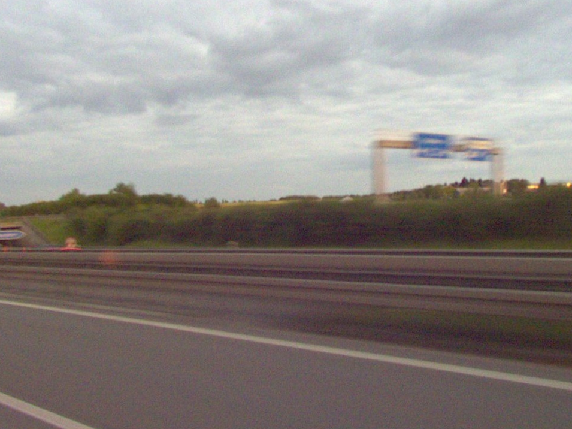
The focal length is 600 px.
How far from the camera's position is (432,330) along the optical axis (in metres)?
8.90

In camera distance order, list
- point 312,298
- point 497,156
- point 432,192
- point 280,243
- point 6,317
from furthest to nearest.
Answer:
1. point 497,156
2. point 280,243
3. point 432,192
4. point 6,317
5. point 312,298

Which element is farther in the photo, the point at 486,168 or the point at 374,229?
the point at 486,168

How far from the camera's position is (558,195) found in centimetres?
3491

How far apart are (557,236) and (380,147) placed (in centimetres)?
2137

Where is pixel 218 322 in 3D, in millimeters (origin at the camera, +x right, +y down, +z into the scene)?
(-1234, 1937, 11001)

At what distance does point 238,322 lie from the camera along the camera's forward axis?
11.0 m

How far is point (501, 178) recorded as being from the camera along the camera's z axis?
6092cm

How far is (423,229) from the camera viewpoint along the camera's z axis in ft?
138

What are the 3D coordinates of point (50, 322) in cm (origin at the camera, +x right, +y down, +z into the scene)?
(-463, 207, 1172)

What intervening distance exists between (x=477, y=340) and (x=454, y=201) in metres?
33.1

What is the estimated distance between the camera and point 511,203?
38.9 metres

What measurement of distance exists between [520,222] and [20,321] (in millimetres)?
31140

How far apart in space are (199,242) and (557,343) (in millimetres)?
59457

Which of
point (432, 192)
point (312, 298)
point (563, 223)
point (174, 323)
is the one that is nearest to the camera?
point (312, 298)

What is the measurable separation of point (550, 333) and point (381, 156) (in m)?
48.1

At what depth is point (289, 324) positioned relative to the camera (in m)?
10.5

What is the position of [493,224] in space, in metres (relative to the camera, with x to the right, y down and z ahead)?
(13.32, 0.64, 38.11)

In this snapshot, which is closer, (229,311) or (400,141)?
(229,311)

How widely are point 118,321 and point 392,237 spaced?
128 ft

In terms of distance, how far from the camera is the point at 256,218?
58523 millimetres

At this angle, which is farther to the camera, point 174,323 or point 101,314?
point 101,314

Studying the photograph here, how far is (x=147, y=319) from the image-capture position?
462 inches
